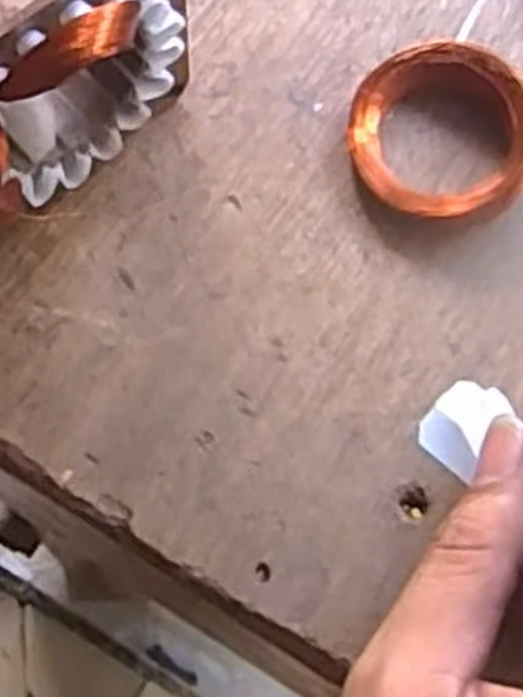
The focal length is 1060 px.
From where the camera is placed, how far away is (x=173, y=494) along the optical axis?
26.0 centimetres

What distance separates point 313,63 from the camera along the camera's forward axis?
302 mm

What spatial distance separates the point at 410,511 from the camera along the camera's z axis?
0.859 ft

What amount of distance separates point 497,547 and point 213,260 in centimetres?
10.4

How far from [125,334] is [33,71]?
0.254ft

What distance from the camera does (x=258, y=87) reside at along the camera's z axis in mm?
299

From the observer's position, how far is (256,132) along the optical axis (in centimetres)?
29.4

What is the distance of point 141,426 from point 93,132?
8.0 centimetres

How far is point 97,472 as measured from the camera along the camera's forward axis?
26.2 cm

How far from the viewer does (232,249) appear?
0.925 ft

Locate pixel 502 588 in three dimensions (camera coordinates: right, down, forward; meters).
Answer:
(0.050, 0.049, 0.226)

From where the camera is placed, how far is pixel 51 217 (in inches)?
11.18

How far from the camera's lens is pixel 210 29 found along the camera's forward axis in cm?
30.5

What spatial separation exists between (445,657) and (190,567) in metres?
0.07

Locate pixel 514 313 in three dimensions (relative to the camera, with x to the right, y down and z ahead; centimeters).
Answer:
(6.6, -1.0, 27.7)

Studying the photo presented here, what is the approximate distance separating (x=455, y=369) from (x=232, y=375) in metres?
0.06

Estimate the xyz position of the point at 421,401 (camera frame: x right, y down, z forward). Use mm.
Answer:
(40, 13, 269)

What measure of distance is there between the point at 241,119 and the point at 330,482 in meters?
0.10

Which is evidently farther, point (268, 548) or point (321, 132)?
point (321, 132)
